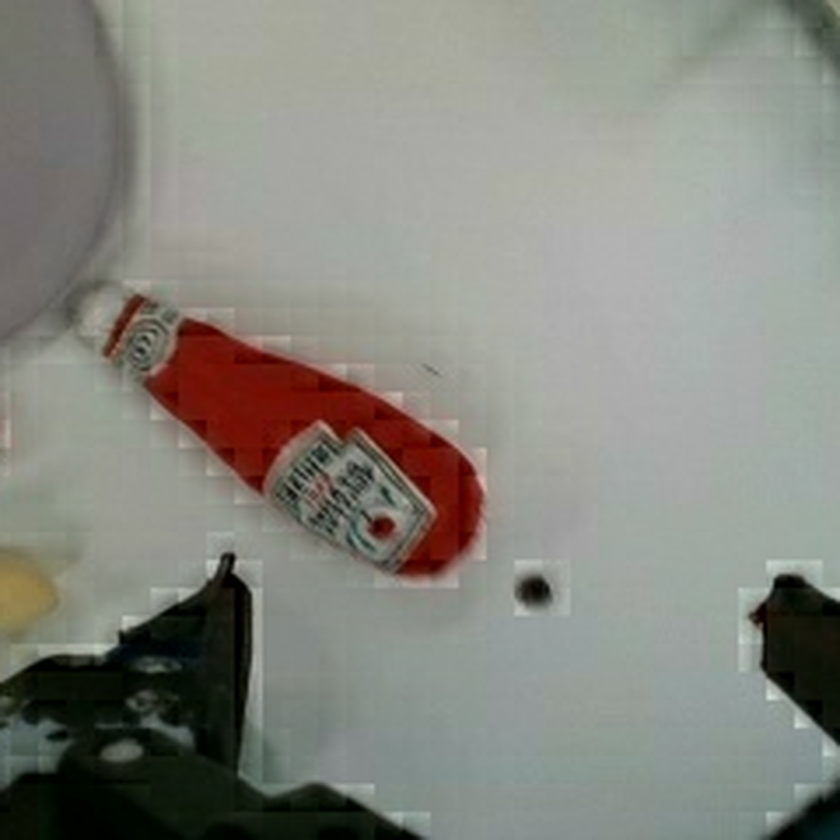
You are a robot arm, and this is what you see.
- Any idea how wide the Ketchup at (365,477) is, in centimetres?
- approx. 6.4 centimetres
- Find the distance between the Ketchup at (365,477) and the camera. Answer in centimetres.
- approx. 52.0 centimetres
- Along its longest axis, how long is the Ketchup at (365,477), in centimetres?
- approx. 22.5 centimetres
